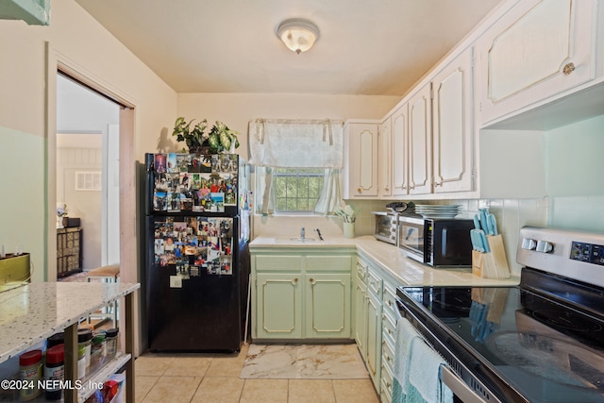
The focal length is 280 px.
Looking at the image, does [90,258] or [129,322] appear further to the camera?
[90,258]

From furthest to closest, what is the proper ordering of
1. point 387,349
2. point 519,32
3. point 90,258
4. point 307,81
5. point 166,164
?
point 90,258, point 307,81, point 166,164, point 387,349, point 519,32

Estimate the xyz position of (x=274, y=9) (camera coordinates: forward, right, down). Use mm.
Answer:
(1682, -168, -1157)

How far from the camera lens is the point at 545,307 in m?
1.06

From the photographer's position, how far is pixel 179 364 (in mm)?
2189

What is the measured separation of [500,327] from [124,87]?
2668mm

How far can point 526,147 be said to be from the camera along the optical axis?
4.19ft

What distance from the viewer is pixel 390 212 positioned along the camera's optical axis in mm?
2547

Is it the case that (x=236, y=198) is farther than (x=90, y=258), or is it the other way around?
(x=90, y=258)

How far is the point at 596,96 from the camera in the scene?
34.0 inches

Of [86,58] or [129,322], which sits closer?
[129,322]

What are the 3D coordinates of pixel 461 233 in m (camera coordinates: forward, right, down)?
(1.61, 0.92, 0.19)

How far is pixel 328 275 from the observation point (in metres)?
2.45

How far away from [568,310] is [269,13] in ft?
6.77

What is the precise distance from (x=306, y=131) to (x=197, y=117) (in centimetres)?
119

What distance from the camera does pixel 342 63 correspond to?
2330 millimetres

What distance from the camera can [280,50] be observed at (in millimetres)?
2129

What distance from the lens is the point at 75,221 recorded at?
502cm

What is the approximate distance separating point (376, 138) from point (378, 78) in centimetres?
55

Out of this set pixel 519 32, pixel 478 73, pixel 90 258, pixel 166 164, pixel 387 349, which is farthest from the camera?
pixel 90 258

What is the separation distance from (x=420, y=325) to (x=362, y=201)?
214 centimetres

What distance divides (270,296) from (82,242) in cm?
459

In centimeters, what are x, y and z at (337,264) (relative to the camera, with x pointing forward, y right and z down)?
(245, 31, 56)
